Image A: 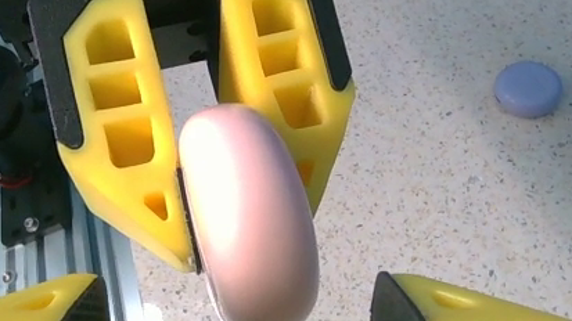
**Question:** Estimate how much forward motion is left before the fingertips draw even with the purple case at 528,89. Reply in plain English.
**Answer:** The forward offset of the purple case at 528,89 from the gripper's fingertips along the gripper's pointing direction is 32.0 centimeters.

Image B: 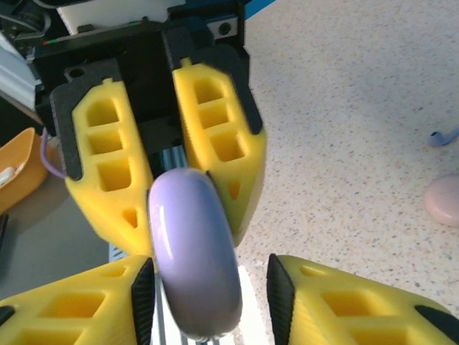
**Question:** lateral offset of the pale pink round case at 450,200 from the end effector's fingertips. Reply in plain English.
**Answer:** The side-to-side move that centers the gripper on the pale pink round case at 450,200 is 21.7 centimeters right.

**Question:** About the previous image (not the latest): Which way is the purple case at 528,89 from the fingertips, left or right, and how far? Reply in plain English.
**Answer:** The lateral offset of the purple case at 528,89 from the gripper fingertips is 23.2 centimeters right.

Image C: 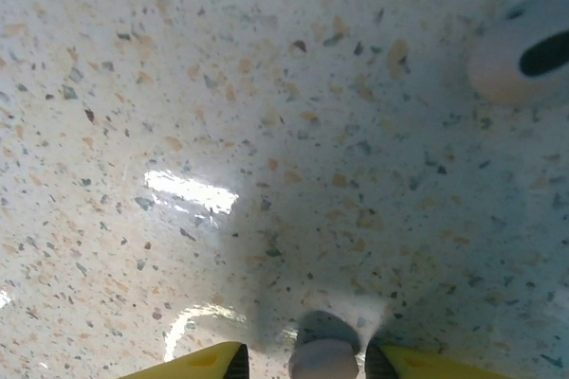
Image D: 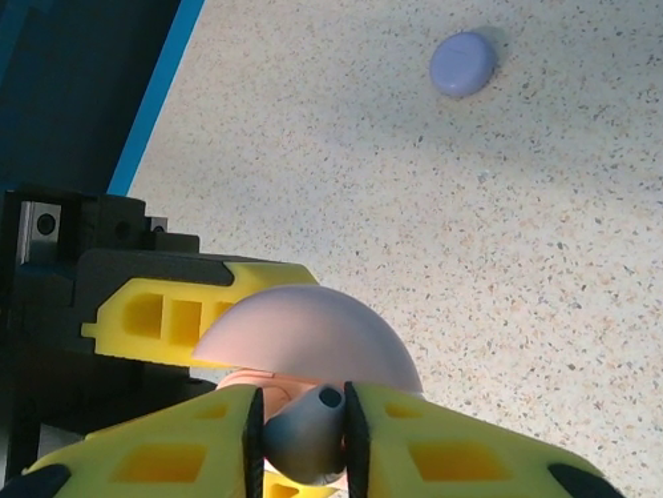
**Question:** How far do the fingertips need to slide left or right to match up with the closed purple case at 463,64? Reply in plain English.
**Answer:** Compared with the fingertips, the closed purple case at 463,64 sits off to the side by 12.0 centimeters right.

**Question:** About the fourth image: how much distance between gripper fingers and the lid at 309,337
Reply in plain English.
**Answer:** The gap from the gripper tips to the lid at 309,337 is around 2.1 centimeters.

